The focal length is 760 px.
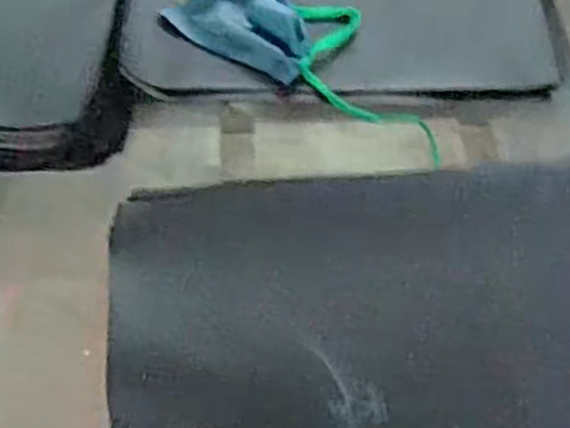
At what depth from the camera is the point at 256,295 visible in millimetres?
507

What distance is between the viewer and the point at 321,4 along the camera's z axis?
2.468 ft

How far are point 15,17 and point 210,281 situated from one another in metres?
0.320

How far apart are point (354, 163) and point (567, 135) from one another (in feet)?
0.646

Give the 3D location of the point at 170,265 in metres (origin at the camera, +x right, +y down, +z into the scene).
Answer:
(-0.075, 0.033, 0.514)

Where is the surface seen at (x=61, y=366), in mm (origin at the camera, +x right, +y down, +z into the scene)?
(-166, 113, 589)

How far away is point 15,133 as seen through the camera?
0.637 meters

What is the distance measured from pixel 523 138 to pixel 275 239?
0.288 m

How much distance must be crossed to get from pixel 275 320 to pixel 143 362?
8.6 centimetres

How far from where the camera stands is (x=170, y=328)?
493 millimetres

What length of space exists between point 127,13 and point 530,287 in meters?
0.433

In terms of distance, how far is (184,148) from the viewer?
677 mm

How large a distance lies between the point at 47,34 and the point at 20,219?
0.518 ft

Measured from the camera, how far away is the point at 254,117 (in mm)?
696

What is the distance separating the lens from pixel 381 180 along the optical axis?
0.536 meters

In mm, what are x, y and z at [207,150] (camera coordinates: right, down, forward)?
(-68, -57, 678)

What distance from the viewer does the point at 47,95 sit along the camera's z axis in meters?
0.636

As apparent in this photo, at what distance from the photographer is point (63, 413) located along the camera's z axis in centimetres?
57.4
